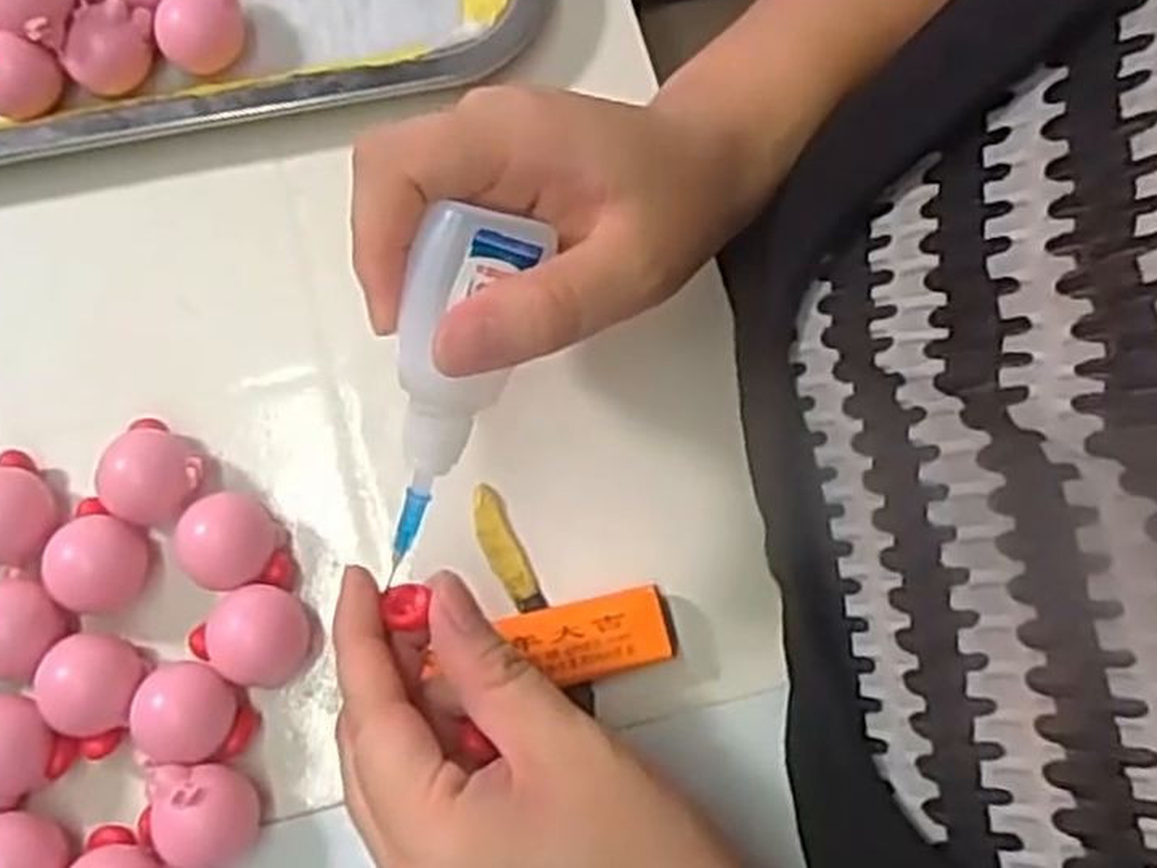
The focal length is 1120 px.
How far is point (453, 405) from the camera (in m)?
0.273
